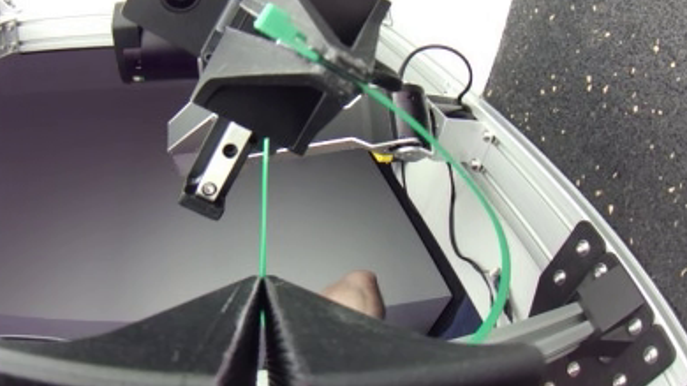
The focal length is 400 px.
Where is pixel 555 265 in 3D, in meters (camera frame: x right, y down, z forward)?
(0.208, 0.069, 0.345)

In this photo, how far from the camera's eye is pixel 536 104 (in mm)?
400

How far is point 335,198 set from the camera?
1742 mm

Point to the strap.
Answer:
[263, 207]

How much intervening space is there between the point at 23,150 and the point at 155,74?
1.91 metres

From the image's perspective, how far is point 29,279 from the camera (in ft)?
3.58

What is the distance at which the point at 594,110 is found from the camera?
32.5cm

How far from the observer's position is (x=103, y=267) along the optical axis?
1.24m

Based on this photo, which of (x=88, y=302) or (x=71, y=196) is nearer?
(x=88, y=302)

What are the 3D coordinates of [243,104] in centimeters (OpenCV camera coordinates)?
(-3.6, -3.2, 14.0)

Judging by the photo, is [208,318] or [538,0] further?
[538,0]

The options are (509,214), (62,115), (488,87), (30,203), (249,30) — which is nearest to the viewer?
(249,30)

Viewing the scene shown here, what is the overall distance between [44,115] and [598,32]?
2327 millimetres

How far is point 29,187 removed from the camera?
53.25 inches

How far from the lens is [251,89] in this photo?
138 millimetres

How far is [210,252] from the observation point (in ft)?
4.67

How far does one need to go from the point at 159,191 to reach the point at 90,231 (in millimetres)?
350

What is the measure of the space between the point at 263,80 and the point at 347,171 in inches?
70.76
